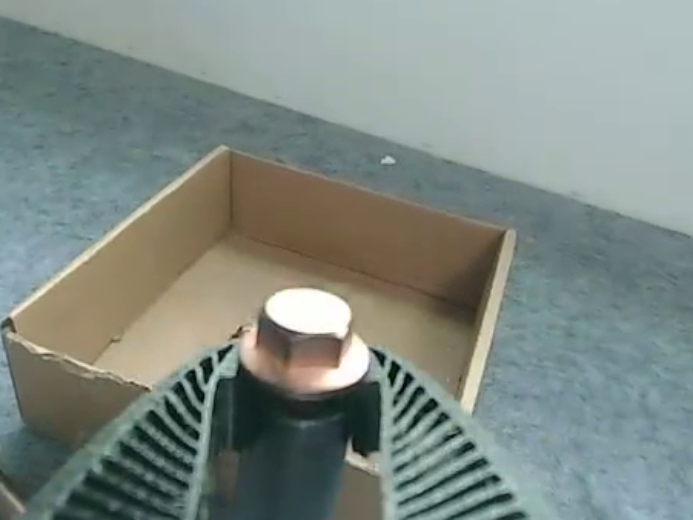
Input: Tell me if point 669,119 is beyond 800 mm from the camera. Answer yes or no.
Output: No
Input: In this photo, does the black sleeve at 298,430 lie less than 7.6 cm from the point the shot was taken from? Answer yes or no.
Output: No
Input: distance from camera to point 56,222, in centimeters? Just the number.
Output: 36.9
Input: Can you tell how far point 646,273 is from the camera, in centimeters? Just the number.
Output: 40.4
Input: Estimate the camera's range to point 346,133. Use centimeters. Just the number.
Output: 50.5
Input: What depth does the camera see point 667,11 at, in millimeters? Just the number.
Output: 390
